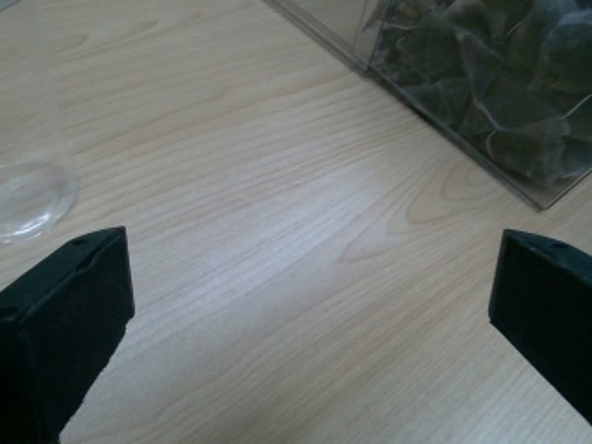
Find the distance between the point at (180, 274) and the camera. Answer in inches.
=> It's about 6.4 inches away.
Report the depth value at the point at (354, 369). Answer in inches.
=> Close to 6.0 inches.
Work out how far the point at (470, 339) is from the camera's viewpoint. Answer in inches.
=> Close to 6.7 inches.
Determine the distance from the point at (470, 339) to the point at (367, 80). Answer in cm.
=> ~18.2 centimetres
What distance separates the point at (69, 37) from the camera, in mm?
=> Estimated at 249 millimetres.
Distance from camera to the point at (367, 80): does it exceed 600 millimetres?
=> No
